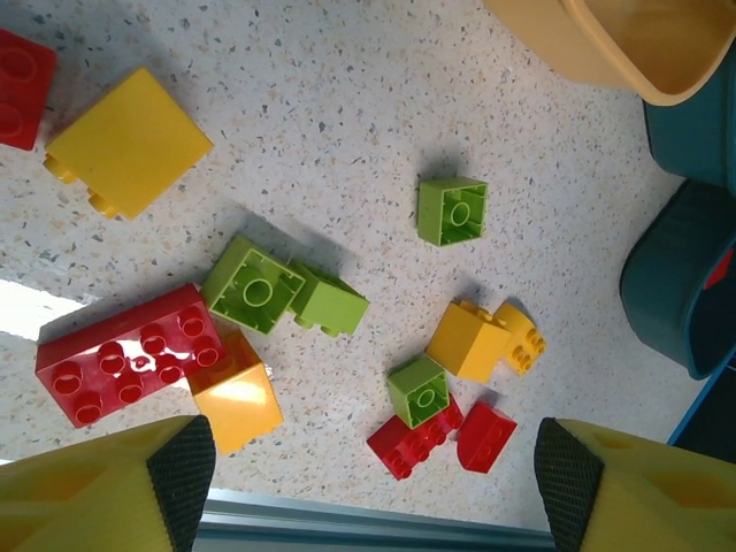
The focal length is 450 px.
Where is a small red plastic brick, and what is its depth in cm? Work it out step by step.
Location: (108, 365)
Edge pixels: (111, 318), (145, 396)
Size in pixels = sqrt((145 - 111)**2 + (396 - 318)**2) = 85 px
Physical size ~ 3.5 cm
Depth = focal length * physical size / size in pixels = 450 * 3.5 / 85 = 18.5 cm
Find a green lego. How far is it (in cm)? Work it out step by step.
Location: (451, 201)
Edge pixels: (419, 210), (483, 213)
Size in pixels = sqrt((483 - 419)**2 + (213 - 210)**2) = 64 px
Physical size ~ 3.6 cm
Depth = focal length * physical size / size in pixels = 450 * 3.6 / 64 = 25.3 cm
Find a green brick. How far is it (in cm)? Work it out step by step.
Location: (418, 382)
Edge pixels: (404, 364), (434, 416)
Size in pixels = sqrt((434 - 404)**2 + (416 - 364)**2) = 60 px
Physical size ~ 3.9 cm
Depth = focal length * physical size / size in pixels = 450 * 3.9 / 60 = 29.2 cm
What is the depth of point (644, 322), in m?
0.41
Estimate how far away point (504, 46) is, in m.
0.24
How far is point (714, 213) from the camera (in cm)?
36.6
